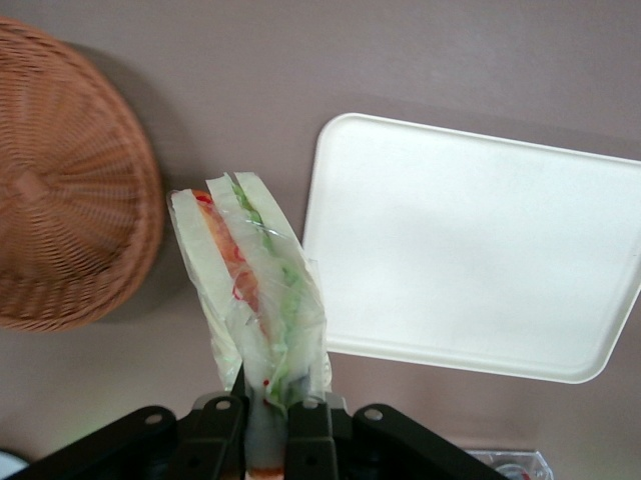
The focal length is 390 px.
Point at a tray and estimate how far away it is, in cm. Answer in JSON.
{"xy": [475, 252], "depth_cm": 42.5}
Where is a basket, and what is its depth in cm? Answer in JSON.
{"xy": [83, 205], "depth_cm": 40.0}
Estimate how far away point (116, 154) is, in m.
0.386
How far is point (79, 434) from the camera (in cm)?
51.6
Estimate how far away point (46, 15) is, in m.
0.360
